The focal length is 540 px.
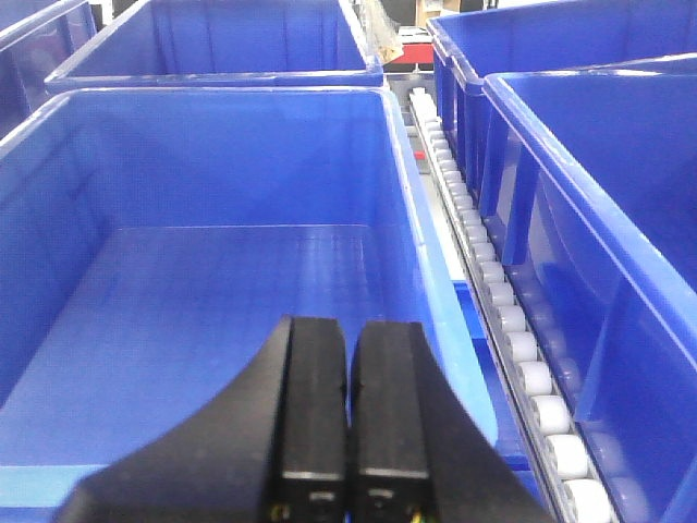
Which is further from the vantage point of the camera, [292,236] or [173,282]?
[292,236]

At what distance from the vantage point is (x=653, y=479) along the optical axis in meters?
0.305

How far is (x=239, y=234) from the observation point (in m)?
0.597

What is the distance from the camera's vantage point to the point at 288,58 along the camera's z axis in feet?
3.316

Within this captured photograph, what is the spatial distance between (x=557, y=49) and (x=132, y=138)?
2.072 ft

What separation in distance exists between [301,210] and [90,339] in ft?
0.814

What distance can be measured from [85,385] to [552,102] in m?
0.525

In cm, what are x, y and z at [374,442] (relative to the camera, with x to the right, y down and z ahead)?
(0.6, 3.1, 8.1)

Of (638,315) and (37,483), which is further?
(638,315)

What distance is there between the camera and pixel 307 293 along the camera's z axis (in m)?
0.517

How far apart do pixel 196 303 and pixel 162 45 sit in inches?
26.18

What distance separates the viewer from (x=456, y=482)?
0.072m

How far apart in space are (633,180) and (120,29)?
27.72 inches

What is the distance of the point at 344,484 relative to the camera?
0.078m

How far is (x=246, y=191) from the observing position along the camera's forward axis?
0.587m

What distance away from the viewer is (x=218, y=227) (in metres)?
0.609

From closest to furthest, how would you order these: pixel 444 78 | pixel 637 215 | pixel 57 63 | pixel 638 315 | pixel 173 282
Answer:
pixel 638 315 → pixel 173 282 → pixel 637 215 → pixel 444 78 → pixel 57 63

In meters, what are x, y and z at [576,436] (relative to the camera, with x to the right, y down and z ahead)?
(0.175, 0.145, 0.393)

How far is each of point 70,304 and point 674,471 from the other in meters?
0.484

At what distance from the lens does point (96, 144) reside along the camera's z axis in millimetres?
547

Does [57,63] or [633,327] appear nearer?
[633,327]

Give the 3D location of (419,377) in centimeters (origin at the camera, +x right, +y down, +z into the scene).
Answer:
(1.5, 2.6, 9.8)

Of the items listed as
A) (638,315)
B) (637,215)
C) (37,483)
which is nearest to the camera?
(37,483)
